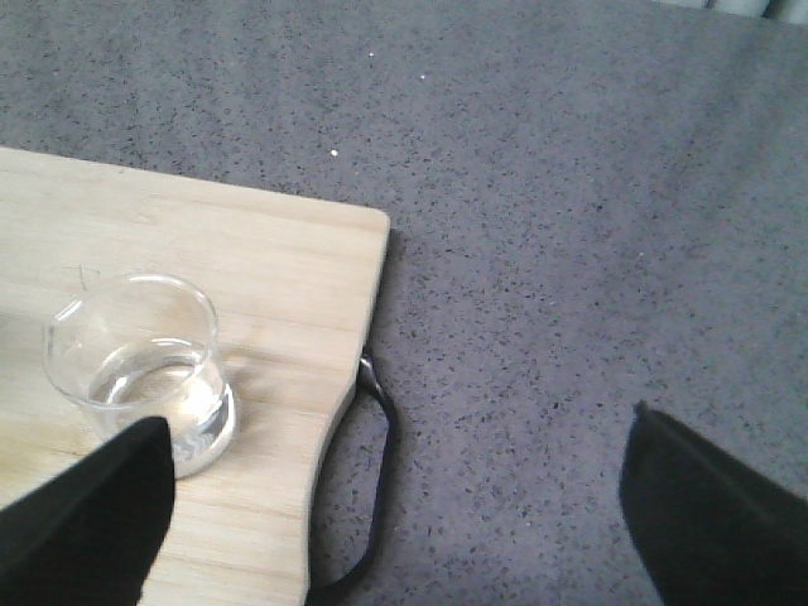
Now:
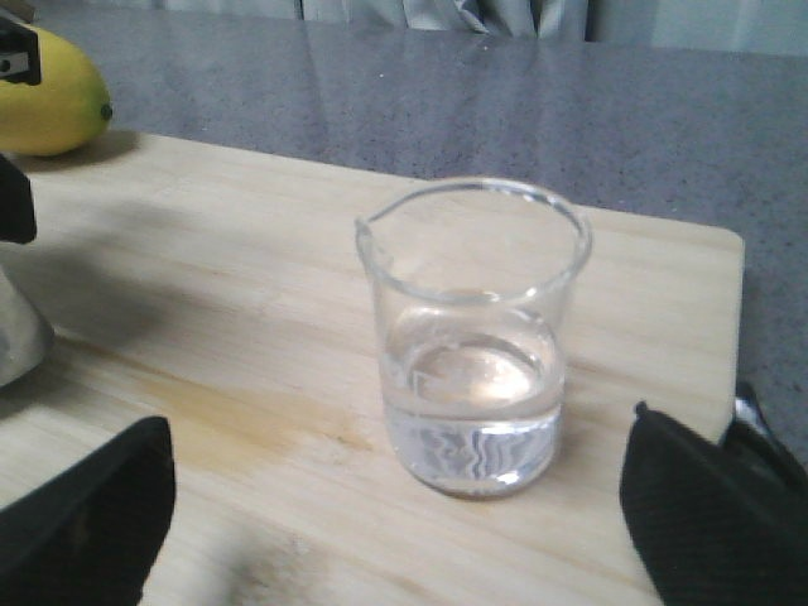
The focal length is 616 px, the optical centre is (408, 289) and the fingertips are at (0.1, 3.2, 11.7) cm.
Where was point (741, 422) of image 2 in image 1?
[364, 376]
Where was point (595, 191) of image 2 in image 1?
[296, 155]
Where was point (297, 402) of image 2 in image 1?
[33, 427]
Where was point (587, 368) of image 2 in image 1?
[263, 357]
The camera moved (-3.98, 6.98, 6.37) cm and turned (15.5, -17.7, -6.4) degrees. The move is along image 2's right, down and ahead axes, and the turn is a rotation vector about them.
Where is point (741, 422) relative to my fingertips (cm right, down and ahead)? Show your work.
In image 1: (364, 376)
Lens distortion: small
Without the rotation = (364, 376) rotated by (-15.5, 17.7, 6.4) degrees = (541, 568)
Parallax in x = 541 - 741 = -200 px
Pixels from centre = 541 - 408 = 133 px
Depth = (focal length * move right - pixels from centre * move ahead) / parallax = (616 * (-3.98) - 133 * 6.37) / (-200) = (-2451.68 - 847.21) / (-200) = -3298.89 / (-200) = 16.5 cm
Right of the camera = (x - centre x) * depth / focal length = (741 - 408) * 16.5 / 616 = 8.9 cm
Down from the camera = (y - centre y) * depth / focal length = (422 - 289) * 16.5 / 616 = 3.6 cm
From the fingertips = (right, down, depth) - fingertips = (8.9, 3.6, 16.5) - (0.1, 3.2, 11.7) = (8.8, 0.4, 4.8) cm
Between the fingers? no
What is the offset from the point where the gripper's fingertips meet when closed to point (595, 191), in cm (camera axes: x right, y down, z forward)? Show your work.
In image 1: (296, 155)
Lens distortion: small
Without the rotation = (296, 155) rotated by (-15.5, 17.7, 6.4) degrees = (495, 324)
Parallax in y = 324 - 191 = 133 px
Pixels from centre = 324 - 289 = 35 px
Depth = (focal length * move down - pixels from centre * move ahead) / parallax = (616 * 6.98 - 35 * 6.37) / 133 = (4299.68 - 222.95) / 133 = 4076.73 / 133 = 30.7 cm
Right of the camera = (x - centre x) * depth / focal length = (595 - 408) * 30.7 / 616 = 9.3 cm
Down from the camera = (y - centre y) * depth / focal length = (191 - 289) * 30.7 / 616 = -4.9 cm
From the fingertips = (right, down, depth) - fingertips = (9.3, -4.9, 30.7) - (0.1, 3.2, 11.7) = (9.2, -8.1, 19.0) cm
Between the fingers? no
